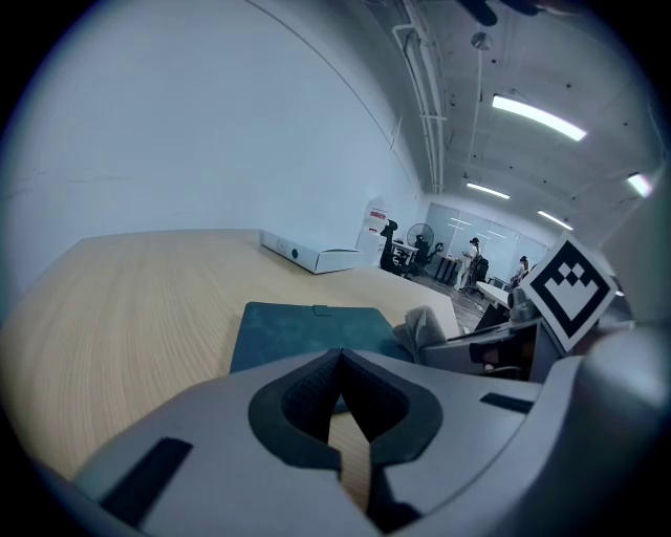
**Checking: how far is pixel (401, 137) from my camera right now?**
Depth: 201 cm.

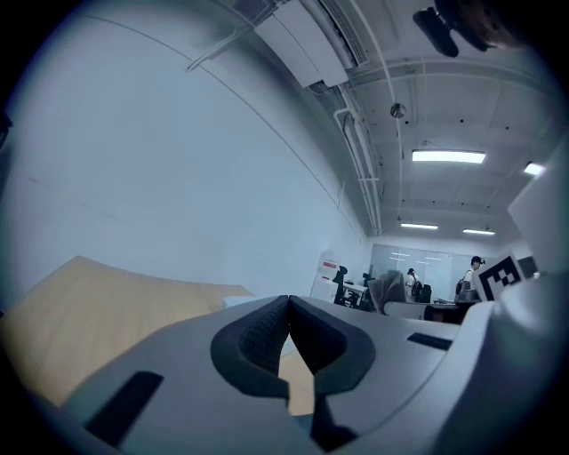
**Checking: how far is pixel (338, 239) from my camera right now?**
Depth: 246 cm.

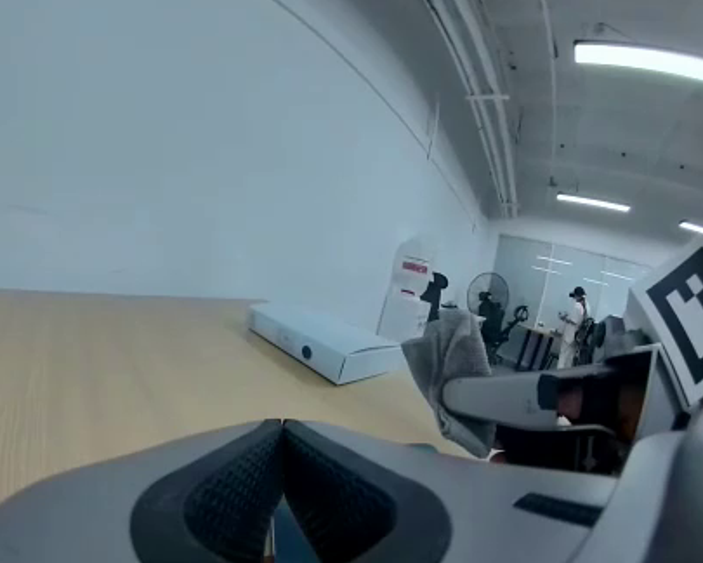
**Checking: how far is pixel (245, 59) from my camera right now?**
Depth: 84 cm.

